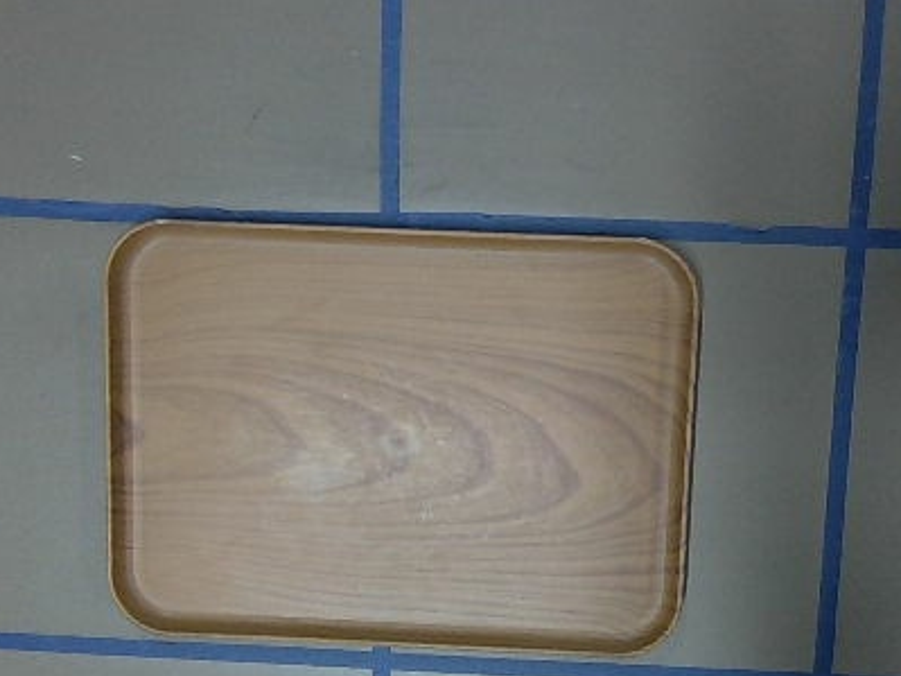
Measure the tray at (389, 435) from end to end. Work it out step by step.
Real size ≈ 31.0 cm
Edge pixels: (112, 425), (690, 448)
Apparent size = √((690 - 112)² + (448 - 425)²) = 578 px
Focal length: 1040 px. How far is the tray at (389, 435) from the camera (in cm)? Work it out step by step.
Distance from the camera = focal length · real size / apparent size = 1040 · 31.0 / 578 = 55.8 cm
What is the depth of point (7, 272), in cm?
55.5
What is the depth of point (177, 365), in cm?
55.6
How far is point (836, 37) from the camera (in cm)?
52.6
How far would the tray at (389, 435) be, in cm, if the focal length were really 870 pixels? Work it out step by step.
Distance from the camera = focal length · real size / apparent size = 870 · 31.0 / 578 = 46.7 cm
